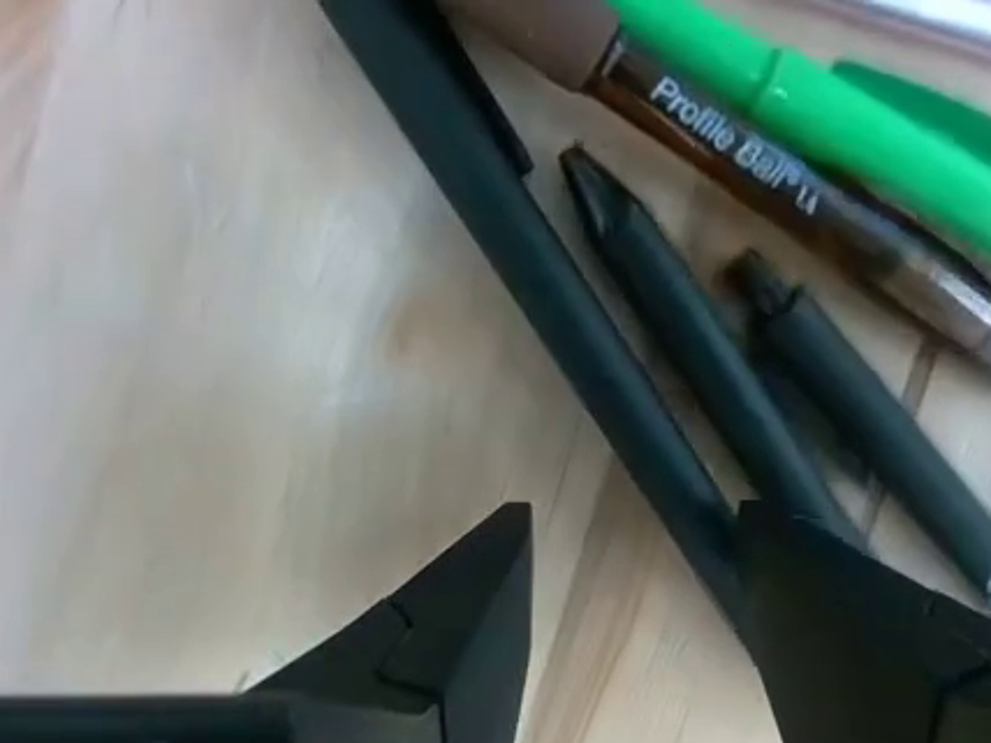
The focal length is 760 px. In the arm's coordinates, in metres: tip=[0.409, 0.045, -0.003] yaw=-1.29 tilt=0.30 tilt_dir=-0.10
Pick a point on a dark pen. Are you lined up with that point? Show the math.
Dark pen: pixel (797, 334)
Spot straight below the gripper: (642, 530)
Gap right in the image ≈ 0.022 m
Gap up in the image ≈ 0.030 m
Image right, in the arm's axes = (cos(yaw), sin(yaw)) = (cos(-1.29), sin(-1.29)) = (0.277, -0.961)
Image up, in the arm's axes = (-sin(yaw), cos(yaw)) = (0.961, 0.277)
Move = gap right × image right + gap up × image up = 0.022 × (0.277, -0.961) + 0.030 × (0.961, 0.277) = (0.035, -0.013) m
New position = tip + move = (0.409, 0.045) + (0.035, -0.013) = (0.444, 0.032) m
Length of the move = √(0.035² + (-0.013)²) = 0.037 m
Lined up (within 0.02 m)? 0.037 ≥ 0.02, so no
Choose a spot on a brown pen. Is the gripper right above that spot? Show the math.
Brown pen: pixel (561, 33)
Spot straight below the gripper: (642, 530)
Gap right in the image ≈ -0.014 m
Gap up in the image ≈ 0.068 m
Image right, in the arm's axes = (cos(yaw), sin(yaw)) = (cos(-1.29), sin(-1.29)) = (0.277, -0.961)
Image up, in the arm's axes = (-sin(yaw), cos(yaw)) = (0.961, 0.277)
Move = gap right × image right + gap up × image up = -0.014 × (0.277, -0.961) + 0.068 × (0.961, 0.277) = (0.061, 0.032) m
New position = tip + move = (0.409, 0.045) + (0.061, 0.032) = (0.470, 0.077) m
Length of the move = √(0.061² + 0.032²) = 0.069 m
Lined up (within 0.02 m)? 0.069 ≥ 0.02, so no
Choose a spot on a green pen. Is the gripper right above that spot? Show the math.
Green pen: pixel (869, 123)
Spot straight below the gripper: (642, 530)
Gap right in the image ≈ 0.031 m
Gap up in the image ≈ 0.060 m
Image right, in the arm's axes = (cos(yaw), sin(yaw)) = (cos(-1.29), sin(-1.29)) = (0.277, -0.961)
Image up, in the arm's axes = (-sin(yaw), cos(yaw)) = (0.961, 0.277)
Move = gap right × image right + gap up × image up = 0.031 × (0.277, -0.961) + 0.060 × (0.961, 0.277) = (0.066, -0.013) m
New position = tip + move = (0.409, 0.045) + (0.066, -0.013) = (0.475, 0.032) m
Length of the move = √(0.066² + (-0.013)²) = 0.067 m
Lined up (within 0.02 m)? 0.067 ≥ 0.02, so no
